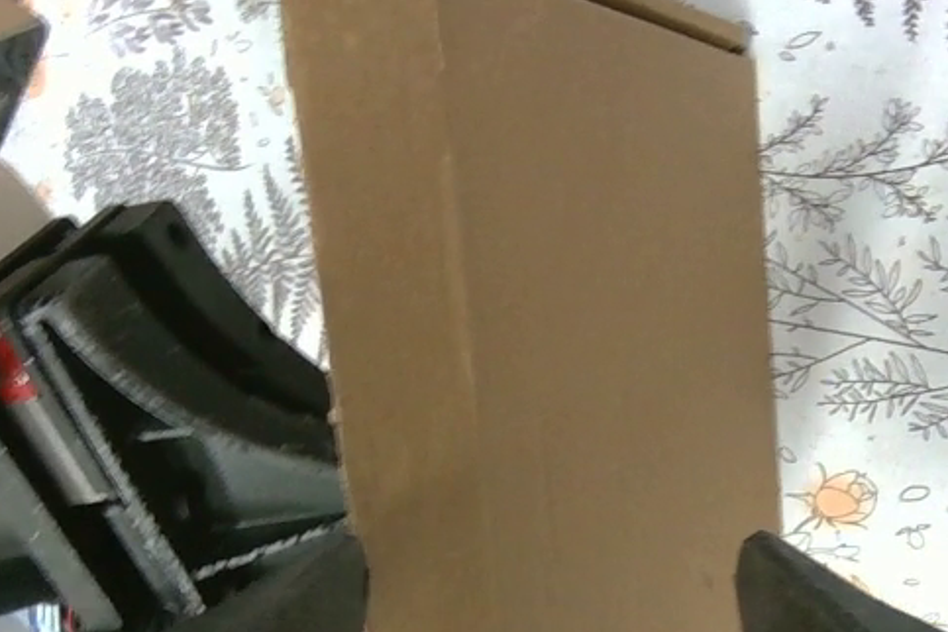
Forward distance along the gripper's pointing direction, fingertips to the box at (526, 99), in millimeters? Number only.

83

